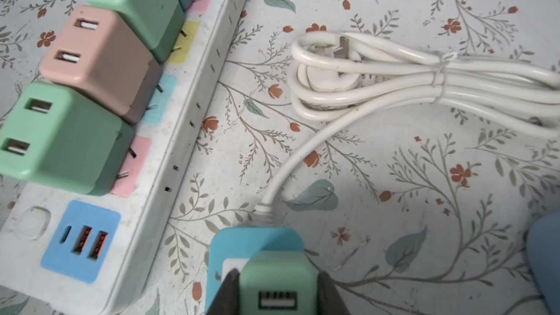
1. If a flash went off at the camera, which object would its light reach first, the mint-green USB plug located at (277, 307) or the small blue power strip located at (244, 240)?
The mint-green USB plug.
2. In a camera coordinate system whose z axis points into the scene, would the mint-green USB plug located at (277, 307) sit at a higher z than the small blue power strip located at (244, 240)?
No.
